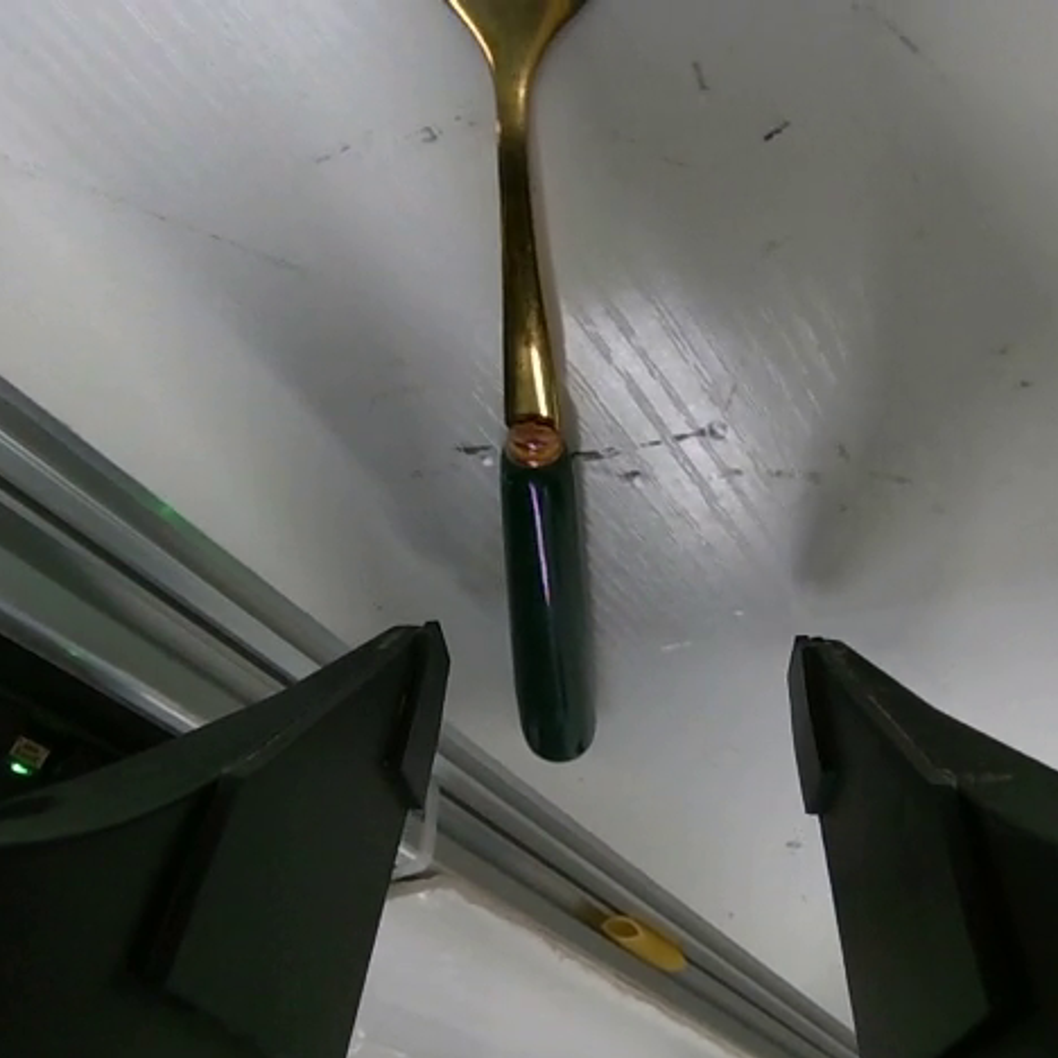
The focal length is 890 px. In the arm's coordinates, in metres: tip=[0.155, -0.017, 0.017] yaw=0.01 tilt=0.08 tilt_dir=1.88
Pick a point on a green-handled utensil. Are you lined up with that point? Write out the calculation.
Green-handled utensil: at (514, 32)
Where the gripper would land: (615, 592)
Gap right in the image ≈ -0.008 m
Gap up in the image ≈ 0.091 m
Image right, in the arm's axes = (cos(yaw), sin(yaw)) = (cos(0.01), sin(0.01)) = (1.000, 0.010)
Image up, in the arm's axes = (-sin(yaw), cos(yaw)) = (-0.010, 1.000)
Move = gap right * image right + gap up * image up = -0.008 * (1.000, 0.010) + 0.091 * (-0.010, 1.000) = (-0.009, 0.091) m
Target = tip + move = (0.155, -0.017) + (-0.009, 0.091) = (0.146, 0.074) m
Distance to move = sqrt((-0.009)^2 + 0.091^2) = 0.091 m
Lined up (within 0.02 m)? 0.091 >= 0.02, so no
